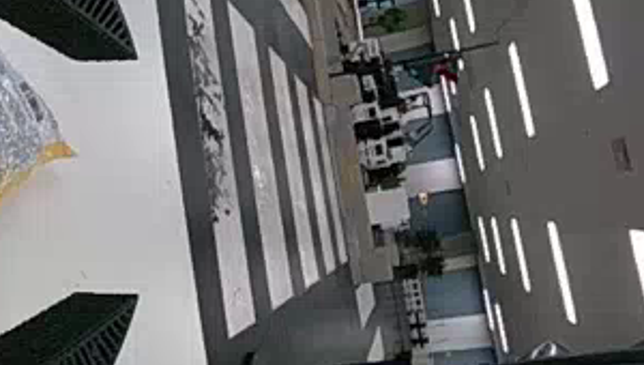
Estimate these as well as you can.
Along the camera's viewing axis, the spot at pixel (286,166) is 4.21 m out.
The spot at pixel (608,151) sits 4.00 m from the camera.
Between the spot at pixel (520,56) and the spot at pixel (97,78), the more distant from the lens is the spot at pixel (520,56).
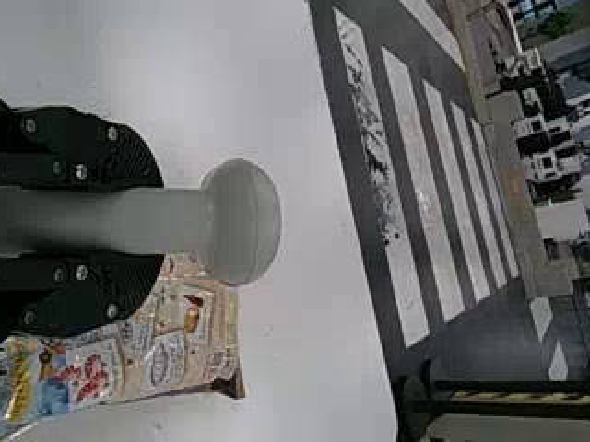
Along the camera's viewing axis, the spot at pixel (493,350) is 3.79 m out.
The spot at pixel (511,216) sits 6.01 m from the camera.
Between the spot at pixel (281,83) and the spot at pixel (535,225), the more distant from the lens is the spot at pixel (535,225).
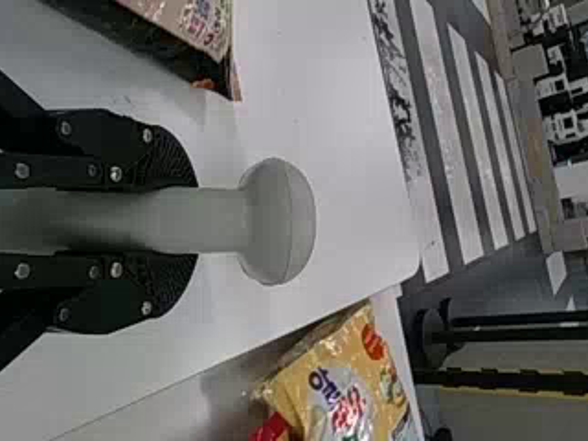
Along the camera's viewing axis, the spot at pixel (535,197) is 5.67 m out.
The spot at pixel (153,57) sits 0.27 m from the camera.
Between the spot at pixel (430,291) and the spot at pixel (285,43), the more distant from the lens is the spot at pixel (430,291).
